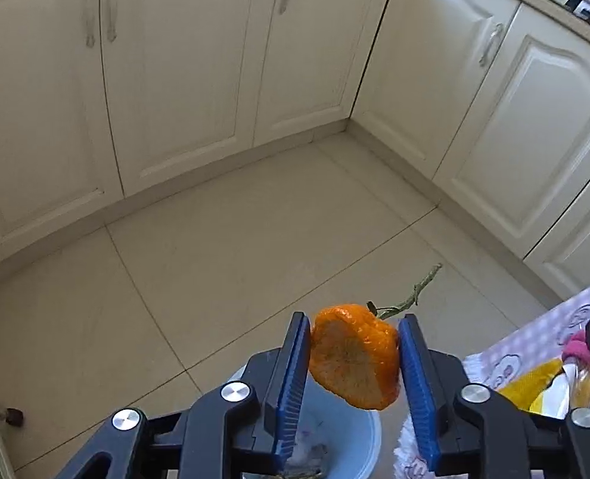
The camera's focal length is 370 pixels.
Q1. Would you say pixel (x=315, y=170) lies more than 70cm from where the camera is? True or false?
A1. True.

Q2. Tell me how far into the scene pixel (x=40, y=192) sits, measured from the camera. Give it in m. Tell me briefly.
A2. The depth of pixel (x=40, y=192) is 0.722m.

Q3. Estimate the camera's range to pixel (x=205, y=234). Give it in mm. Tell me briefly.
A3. The depth of pixel (x=205, y=234) is 993mm.

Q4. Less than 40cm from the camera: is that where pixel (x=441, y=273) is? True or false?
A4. False.

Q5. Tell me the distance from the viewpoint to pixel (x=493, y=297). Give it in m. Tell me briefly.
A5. Measured from the camera, pixel (x=493, y=297) is 0.990m away.

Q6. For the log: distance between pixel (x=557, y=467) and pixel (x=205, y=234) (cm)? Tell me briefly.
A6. distance from pixel (x=557, y=467) to pixel (x=205, y=234) is roughly 99.0cm

